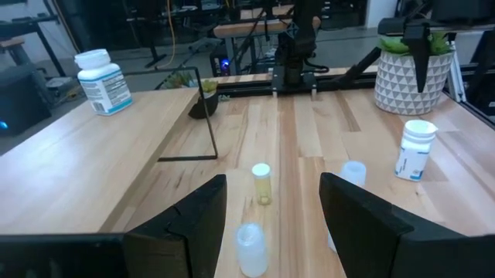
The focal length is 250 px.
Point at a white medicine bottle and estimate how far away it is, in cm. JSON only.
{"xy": [100, 76], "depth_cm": 33.2}
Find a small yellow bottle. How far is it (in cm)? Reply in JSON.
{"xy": [261, 168], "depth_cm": 35.5}
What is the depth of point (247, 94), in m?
0.74
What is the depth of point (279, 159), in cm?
46.8
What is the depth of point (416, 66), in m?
0.35
